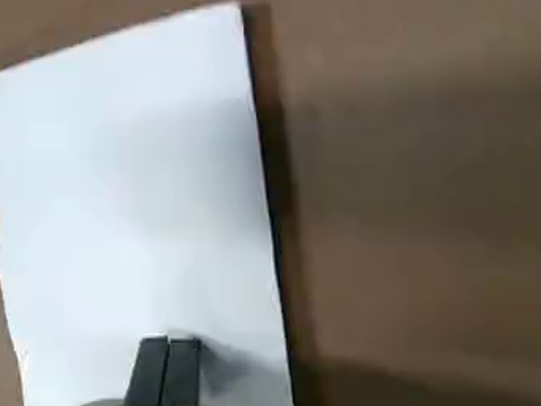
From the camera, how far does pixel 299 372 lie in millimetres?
151

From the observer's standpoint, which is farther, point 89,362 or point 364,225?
point 89,362

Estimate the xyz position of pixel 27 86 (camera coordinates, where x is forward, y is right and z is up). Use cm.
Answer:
(20.2, -8.4, 4.0)

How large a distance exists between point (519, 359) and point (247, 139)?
7.2 centimetres

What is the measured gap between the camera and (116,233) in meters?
0.185

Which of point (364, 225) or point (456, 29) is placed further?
point (364, 225)

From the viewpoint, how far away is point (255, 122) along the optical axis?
0.143 metres

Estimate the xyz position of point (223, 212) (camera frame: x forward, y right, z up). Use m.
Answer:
(0.155, -0.012, -0.002)

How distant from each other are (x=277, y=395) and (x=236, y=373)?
0.044ft

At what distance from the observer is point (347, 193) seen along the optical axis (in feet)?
0.435

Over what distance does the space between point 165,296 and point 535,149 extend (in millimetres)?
108

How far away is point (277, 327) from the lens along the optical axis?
15.1 centimetres

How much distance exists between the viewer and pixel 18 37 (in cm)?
20.7

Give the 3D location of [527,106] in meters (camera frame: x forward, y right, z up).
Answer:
(0.107, 0.043, 0.017)

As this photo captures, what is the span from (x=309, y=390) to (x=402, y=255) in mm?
45

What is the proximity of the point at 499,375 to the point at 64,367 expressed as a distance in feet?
0.516

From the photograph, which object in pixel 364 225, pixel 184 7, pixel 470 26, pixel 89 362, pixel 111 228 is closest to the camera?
pixel 470 26

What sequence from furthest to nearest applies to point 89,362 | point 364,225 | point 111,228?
point 89,362
point 111,228
point 364,225

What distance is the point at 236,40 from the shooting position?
141 millimetres

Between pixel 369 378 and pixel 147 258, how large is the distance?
0.072 meters

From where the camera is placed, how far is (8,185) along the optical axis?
224mm

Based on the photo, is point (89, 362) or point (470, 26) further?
point (89, 362)

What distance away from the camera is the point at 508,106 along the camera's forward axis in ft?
0.357
